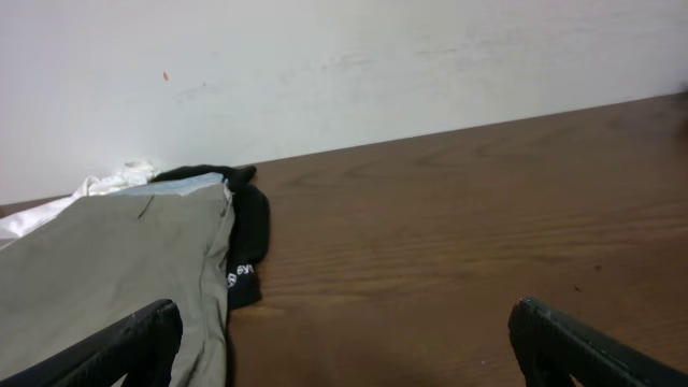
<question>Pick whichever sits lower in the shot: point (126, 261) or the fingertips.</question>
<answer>the fingertips</answer>
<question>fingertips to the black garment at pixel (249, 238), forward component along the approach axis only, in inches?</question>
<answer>10.3</answer>
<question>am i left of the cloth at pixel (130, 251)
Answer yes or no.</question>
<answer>no</answer>
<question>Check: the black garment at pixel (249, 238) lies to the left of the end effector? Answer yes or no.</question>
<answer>yes</answer>
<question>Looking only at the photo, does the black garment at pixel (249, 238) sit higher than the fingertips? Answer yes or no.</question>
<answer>yes</answer>
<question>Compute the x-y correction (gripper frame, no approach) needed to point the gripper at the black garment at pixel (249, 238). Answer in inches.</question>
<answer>4.3 left, 5.8 down</answer>
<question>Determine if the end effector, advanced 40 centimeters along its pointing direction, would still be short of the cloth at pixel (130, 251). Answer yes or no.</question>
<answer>no</answer>
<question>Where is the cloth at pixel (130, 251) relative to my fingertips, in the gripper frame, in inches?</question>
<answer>9.5 left, 6.1 down, 9.8 forward</answer>
